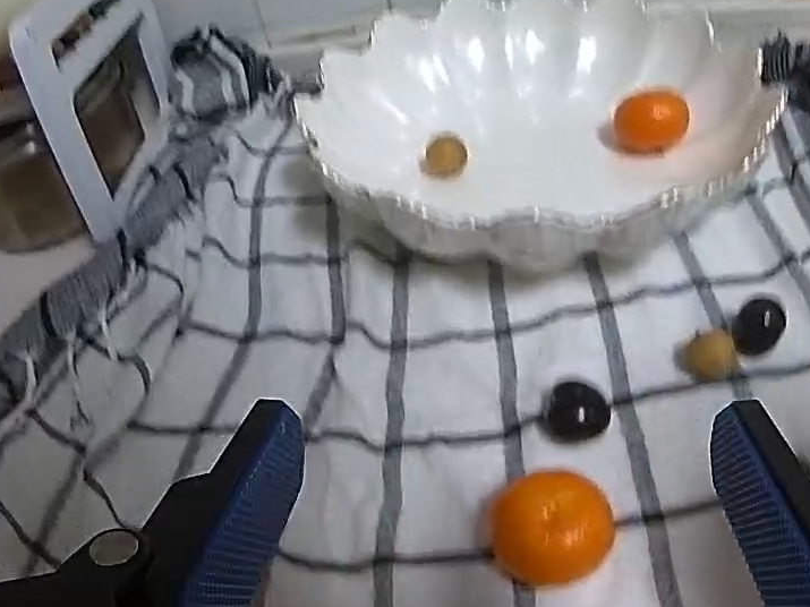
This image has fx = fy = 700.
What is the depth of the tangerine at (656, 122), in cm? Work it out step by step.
Physical size ~ 5.2 cm
Edge pixels: (607, 122), (691, 122)
Size in pixels = 691 - 607 = 84 px
Distance from the camera = focal length * physical size / size in pixels = 700 * 5.2 / 84 = 43.3 cm
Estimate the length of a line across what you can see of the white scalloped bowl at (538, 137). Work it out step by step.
Physical size ~ 26.5 cm
Edge pixels: (305, 148), (783, 109)
Size in pixels = sqrt((783 - 305)**2 + (148 - 109)**2) = 480 px
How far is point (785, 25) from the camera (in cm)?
54.5
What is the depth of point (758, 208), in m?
0.382
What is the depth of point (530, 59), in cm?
50.7
